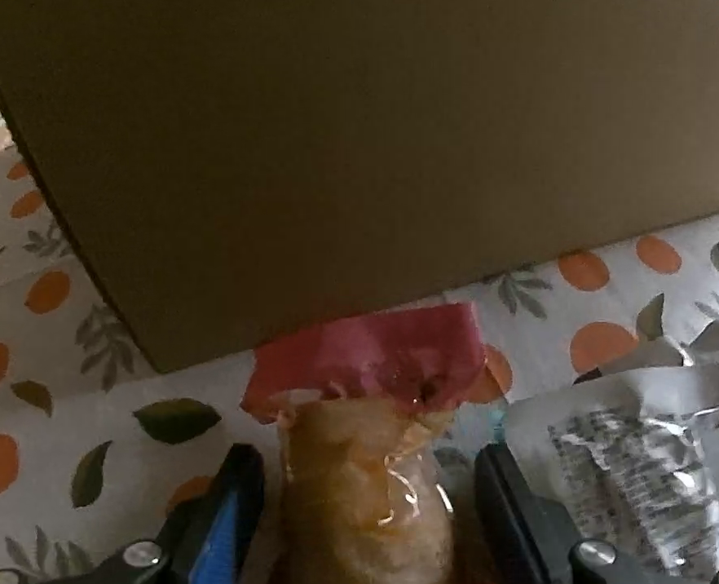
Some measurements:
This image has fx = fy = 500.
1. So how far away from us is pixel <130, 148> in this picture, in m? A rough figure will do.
0.08 metres
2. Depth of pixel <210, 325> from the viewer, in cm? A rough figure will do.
13 centimetres
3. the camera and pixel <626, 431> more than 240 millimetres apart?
no
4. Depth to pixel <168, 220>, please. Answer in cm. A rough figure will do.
10 centimetres
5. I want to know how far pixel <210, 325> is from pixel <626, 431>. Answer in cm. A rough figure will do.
11 centimetres
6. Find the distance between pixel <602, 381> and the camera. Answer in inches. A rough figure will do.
5 inches
